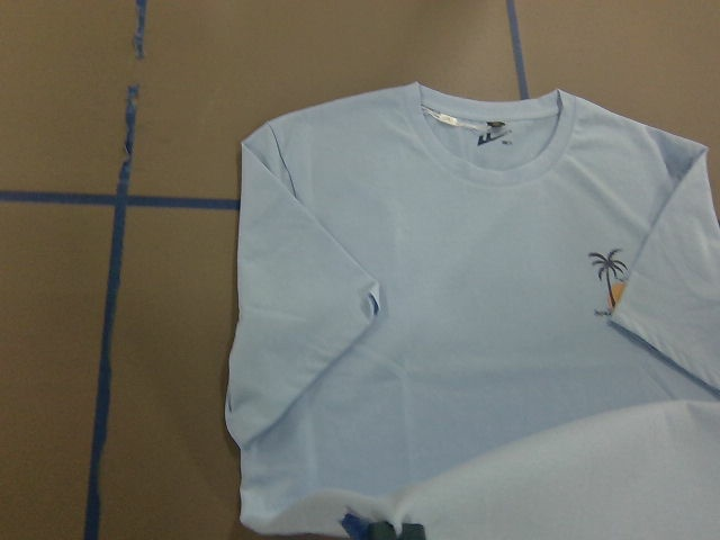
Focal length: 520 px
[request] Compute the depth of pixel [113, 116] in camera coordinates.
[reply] around 47.9 centimeters
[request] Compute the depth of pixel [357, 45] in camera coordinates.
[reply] around 54.7 centimeters
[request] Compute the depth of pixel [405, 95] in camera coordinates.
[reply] around 53.6 centimeters
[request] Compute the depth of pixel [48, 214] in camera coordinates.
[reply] around 44.5 centimeters
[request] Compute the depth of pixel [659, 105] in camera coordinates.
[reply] around 59.5 centimeters
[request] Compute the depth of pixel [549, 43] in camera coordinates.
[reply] around 59.3 centimeters
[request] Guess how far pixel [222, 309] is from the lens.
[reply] around 44.7 centimeters
